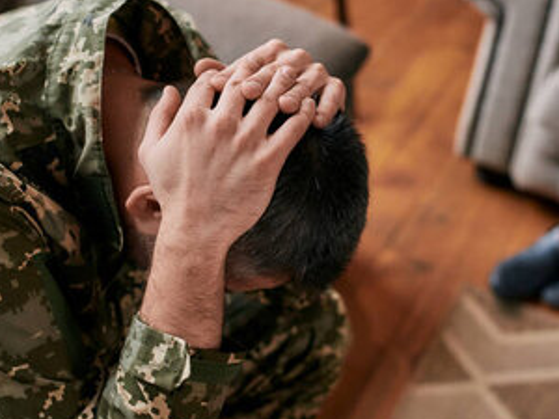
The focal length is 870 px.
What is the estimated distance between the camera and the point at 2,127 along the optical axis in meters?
0.90

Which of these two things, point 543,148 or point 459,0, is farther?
point 459,0

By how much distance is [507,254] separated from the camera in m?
1.98

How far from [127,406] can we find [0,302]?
162 mm

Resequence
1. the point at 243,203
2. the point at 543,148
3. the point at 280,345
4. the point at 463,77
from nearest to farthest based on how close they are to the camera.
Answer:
the point at 243,203 < the point at 280,345 < the point at 543,148 < the point at 463,77

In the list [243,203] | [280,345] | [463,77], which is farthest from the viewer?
[463,77]

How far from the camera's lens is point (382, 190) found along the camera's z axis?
2.12 metres

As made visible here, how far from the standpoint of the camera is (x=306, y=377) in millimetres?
1288

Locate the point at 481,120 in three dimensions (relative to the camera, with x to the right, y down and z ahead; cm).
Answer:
(48, -21, 202)

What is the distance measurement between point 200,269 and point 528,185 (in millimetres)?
1322

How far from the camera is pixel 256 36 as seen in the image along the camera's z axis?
1.47 meters

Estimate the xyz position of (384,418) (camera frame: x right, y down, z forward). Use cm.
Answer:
(20, 39, 163)

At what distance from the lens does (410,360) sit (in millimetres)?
1738

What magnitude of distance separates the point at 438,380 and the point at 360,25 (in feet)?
4.48

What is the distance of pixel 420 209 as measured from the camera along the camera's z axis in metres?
2.08

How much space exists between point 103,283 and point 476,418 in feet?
2.81

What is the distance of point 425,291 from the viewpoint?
189 cm

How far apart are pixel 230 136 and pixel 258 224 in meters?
0.10

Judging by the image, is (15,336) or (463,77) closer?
(15,336)

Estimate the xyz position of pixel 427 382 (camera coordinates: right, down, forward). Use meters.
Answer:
(0.29, 0.34, 1.69)

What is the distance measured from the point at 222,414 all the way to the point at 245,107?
1.72 ft

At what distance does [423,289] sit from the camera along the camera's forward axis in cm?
189

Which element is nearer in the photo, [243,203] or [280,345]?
[243,203]
